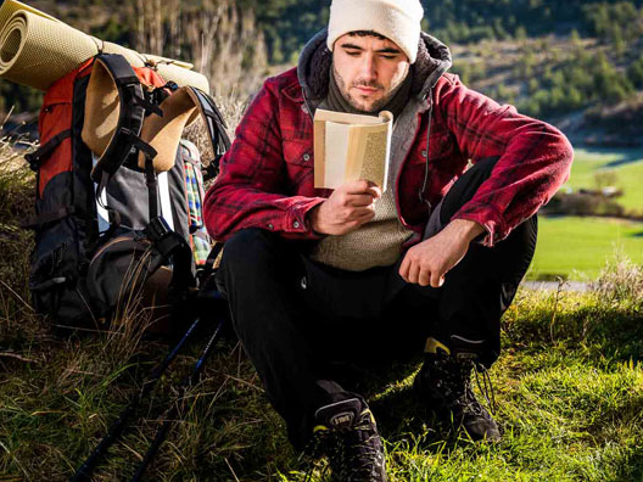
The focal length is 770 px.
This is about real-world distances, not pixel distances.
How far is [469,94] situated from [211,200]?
0.88 meters

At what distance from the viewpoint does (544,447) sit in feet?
7.90

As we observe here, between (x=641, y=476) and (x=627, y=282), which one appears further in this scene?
(x=627, y=282)

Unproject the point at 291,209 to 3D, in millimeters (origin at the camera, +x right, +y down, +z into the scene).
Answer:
(-82, -87, 2143)

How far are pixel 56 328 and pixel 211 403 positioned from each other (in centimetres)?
90

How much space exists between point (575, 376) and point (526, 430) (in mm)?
493

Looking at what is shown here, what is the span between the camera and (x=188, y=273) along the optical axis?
3.08m

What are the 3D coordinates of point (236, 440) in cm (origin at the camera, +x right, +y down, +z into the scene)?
(-27, 63, 248)

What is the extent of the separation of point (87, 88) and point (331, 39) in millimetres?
1293

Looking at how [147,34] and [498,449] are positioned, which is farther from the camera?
[147,34]

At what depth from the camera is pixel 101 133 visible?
314 centimetres

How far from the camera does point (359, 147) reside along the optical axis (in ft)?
6.09

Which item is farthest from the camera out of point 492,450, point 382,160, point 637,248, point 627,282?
point 637,248

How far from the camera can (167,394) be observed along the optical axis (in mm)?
2802

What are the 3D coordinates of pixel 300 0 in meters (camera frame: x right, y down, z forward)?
(-1.16, -13.16, 41.65)

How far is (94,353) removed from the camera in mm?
2984

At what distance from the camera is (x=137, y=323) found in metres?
2.95

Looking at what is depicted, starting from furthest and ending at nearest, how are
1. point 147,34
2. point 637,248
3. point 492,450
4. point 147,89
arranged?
point 147,34 → point 637,248 → point 147,89 → point 492,450

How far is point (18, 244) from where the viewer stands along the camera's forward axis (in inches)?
152

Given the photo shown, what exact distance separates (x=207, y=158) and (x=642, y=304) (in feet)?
8.39

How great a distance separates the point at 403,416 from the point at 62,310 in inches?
55.5

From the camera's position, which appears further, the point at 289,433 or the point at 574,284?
the point at 574,284

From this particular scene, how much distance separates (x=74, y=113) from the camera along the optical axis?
3173mm
